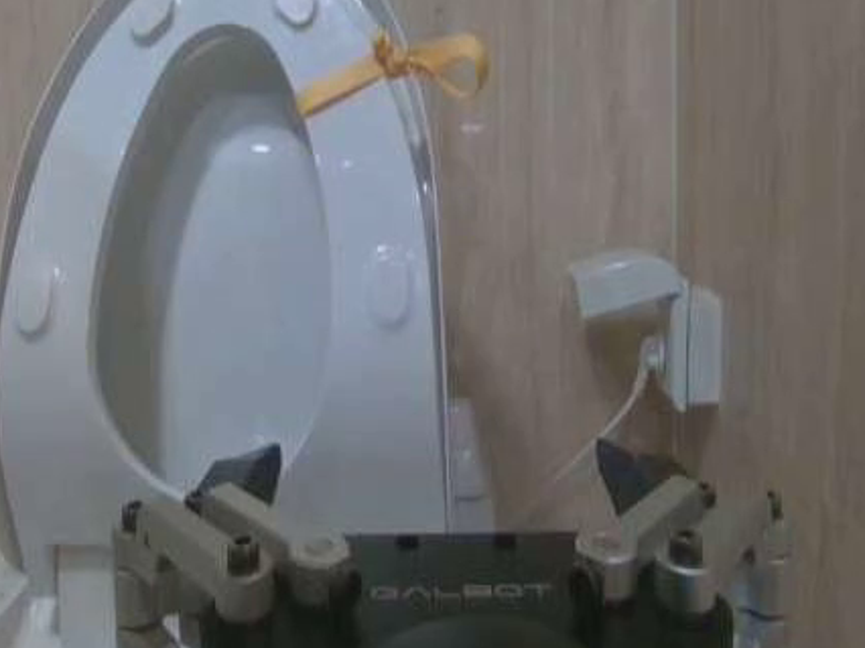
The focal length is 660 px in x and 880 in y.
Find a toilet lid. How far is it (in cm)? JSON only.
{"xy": [218, 263], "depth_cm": 60.8}
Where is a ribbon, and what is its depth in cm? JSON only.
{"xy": [431, 57], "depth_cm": 54.3}
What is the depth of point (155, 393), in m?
0.590
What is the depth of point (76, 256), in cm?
54.5
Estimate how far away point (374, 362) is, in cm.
50.4
